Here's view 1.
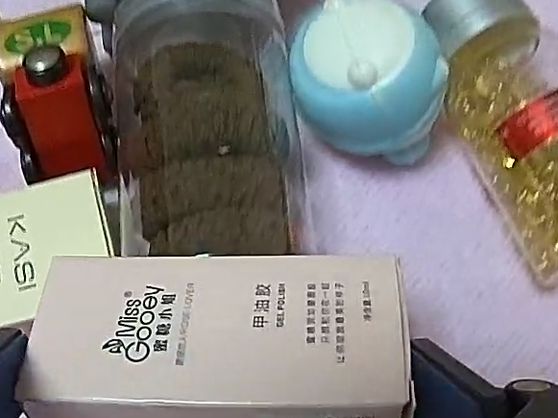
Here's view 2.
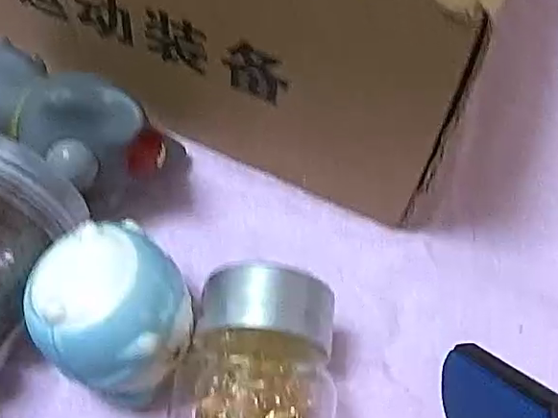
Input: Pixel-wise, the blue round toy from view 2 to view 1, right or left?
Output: Right.
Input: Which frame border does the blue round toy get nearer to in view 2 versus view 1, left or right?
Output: Left.
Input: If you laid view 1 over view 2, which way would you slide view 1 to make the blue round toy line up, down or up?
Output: Down.
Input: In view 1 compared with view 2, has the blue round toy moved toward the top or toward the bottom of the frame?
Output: Toward the top.
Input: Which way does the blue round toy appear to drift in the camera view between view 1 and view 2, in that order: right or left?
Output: Left.
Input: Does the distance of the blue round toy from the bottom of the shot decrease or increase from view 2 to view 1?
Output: Increase.
